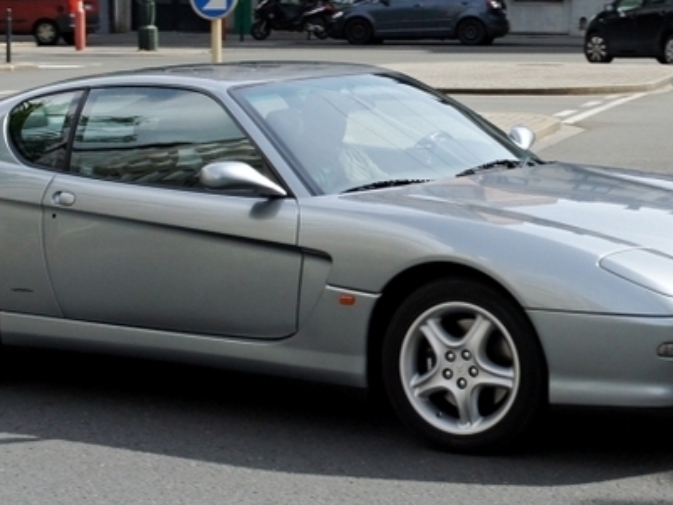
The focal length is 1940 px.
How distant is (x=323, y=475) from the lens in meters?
6.13

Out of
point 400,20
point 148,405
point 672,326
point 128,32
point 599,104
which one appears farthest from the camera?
point 128,32

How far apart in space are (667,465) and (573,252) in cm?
74

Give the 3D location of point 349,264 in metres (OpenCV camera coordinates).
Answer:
(0.04, 0.04, 6.46)

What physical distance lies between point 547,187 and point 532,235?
77 centimetres

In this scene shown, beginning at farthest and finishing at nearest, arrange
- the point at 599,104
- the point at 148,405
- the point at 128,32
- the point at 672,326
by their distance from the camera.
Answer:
the point at 128,32
the point at 599,104
the point at 148,405
the point at 672,326

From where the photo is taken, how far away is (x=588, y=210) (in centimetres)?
655

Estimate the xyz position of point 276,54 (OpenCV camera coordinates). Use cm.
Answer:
(-119, -392, 3835)

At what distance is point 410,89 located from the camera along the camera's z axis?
25.3ft

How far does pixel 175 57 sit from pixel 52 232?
29.5 metres

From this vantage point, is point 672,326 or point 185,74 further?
point 185,74

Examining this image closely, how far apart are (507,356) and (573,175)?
1.30m

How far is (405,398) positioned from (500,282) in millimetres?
538

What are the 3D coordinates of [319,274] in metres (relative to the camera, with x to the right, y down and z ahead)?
(-0.06, 0.07, 6.55)

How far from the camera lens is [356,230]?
21.2 feet

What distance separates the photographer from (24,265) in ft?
24.0

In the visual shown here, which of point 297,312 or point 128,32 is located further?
point 128,32

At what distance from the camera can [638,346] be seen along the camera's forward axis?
5926 mm

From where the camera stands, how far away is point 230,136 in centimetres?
698

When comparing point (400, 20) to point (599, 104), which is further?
point (400, 20)

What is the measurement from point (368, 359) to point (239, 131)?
3.35ft

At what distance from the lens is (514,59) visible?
35.3 metres

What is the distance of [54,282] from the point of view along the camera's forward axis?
725cm
